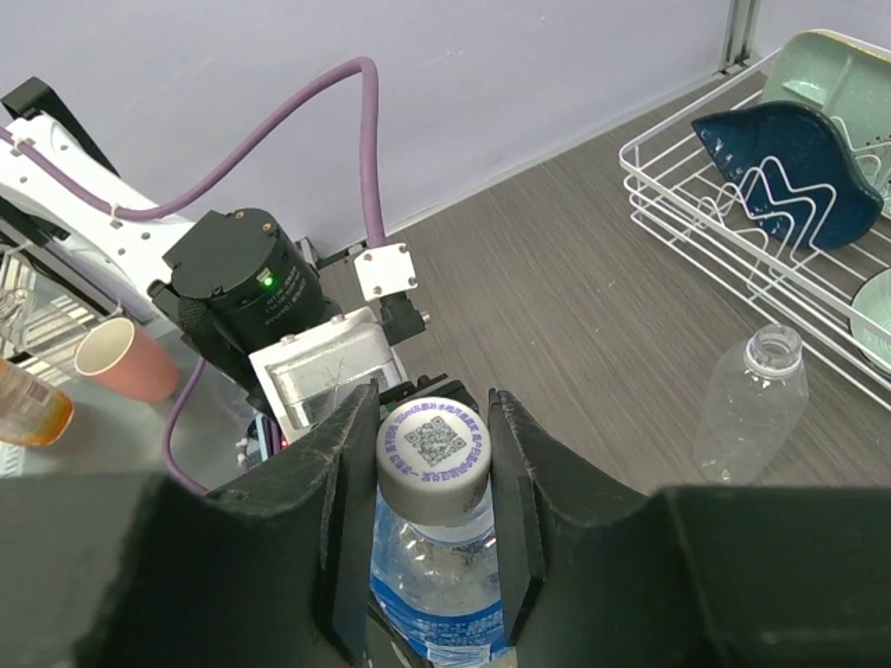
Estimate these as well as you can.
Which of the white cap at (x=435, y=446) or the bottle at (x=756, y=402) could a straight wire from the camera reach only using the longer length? the bottle
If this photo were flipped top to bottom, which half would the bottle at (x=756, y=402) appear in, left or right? right
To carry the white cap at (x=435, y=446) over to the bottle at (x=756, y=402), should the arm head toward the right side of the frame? yes
